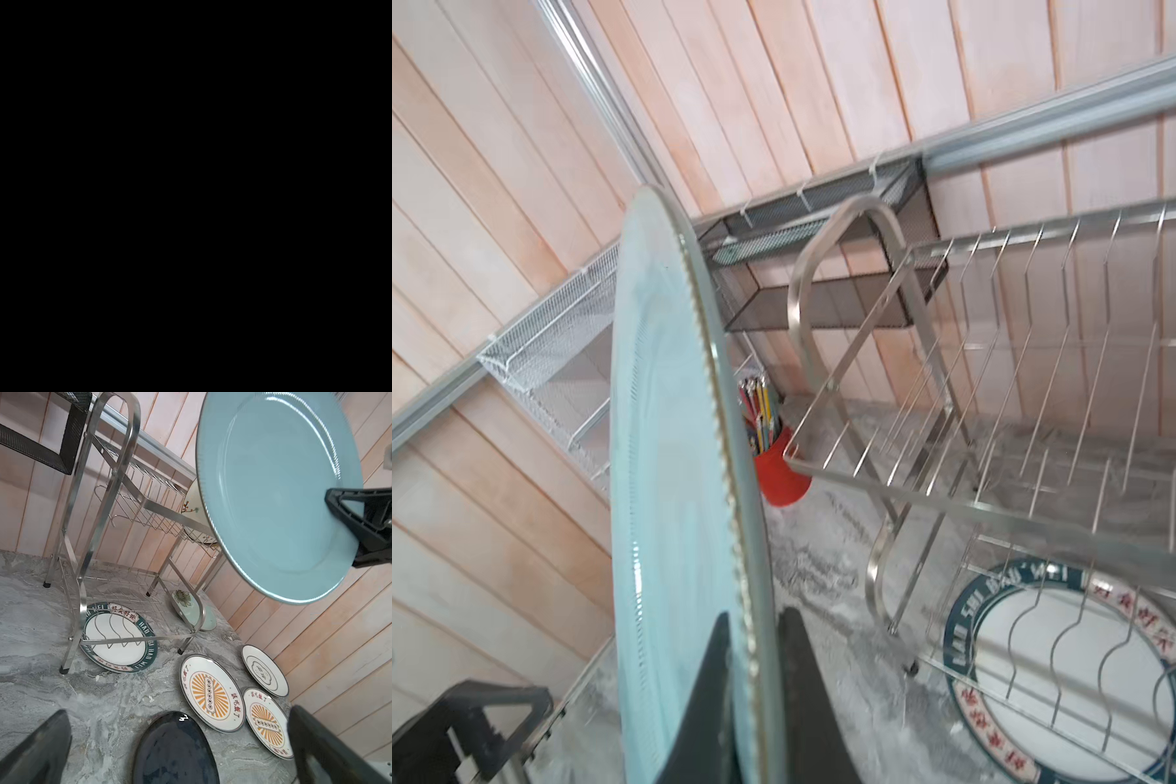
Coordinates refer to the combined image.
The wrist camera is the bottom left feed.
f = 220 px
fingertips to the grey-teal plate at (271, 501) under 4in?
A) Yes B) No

B)

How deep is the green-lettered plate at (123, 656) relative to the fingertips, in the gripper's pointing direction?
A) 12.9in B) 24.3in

A)

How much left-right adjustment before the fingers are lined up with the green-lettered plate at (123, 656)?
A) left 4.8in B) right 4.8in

A)

